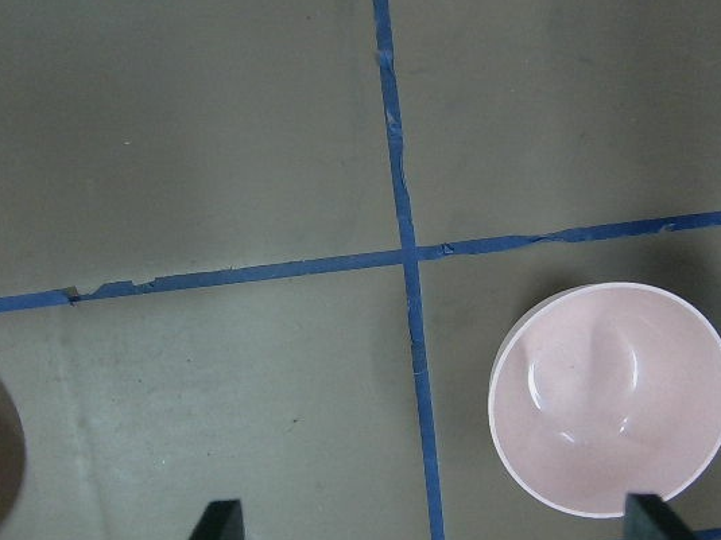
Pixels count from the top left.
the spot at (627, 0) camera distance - 393 mm
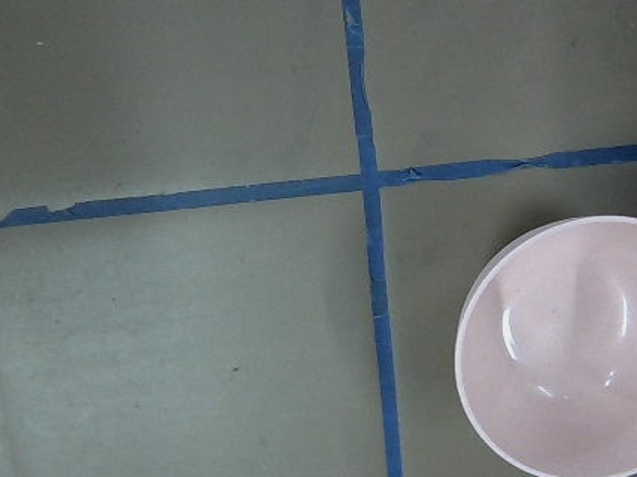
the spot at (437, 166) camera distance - 400 mm
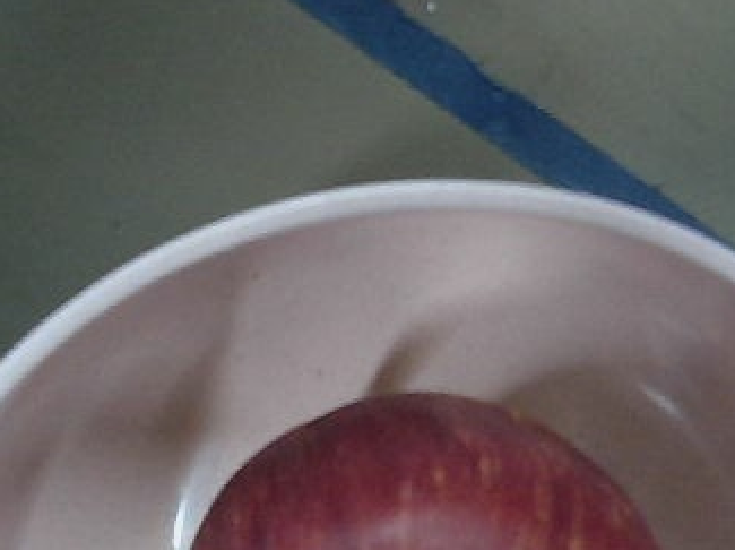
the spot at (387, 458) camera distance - 130 mm
